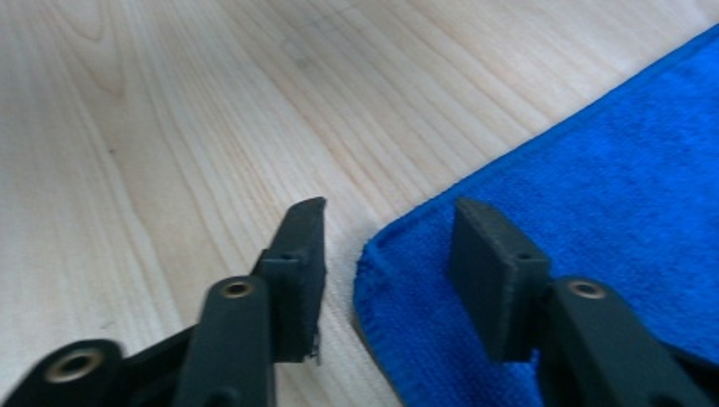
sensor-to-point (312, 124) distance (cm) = 14
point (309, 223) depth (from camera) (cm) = 8
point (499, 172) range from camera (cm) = 13
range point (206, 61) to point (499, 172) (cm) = 13
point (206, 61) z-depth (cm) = 16
